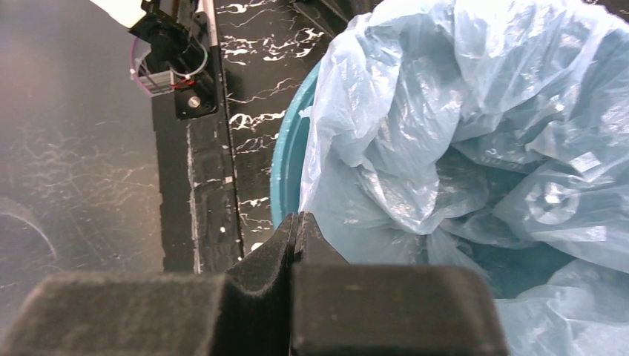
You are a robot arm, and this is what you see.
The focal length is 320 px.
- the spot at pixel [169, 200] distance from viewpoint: 19.4 inches
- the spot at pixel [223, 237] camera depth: 18.5 inches
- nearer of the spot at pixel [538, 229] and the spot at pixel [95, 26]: the spot at pixel [538, 229]
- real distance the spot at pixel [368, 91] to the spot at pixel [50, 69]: 26.2 inches
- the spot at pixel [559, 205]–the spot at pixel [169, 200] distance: 18.8 inches
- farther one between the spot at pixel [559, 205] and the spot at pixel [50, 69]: the spot at pixel [50, 69]
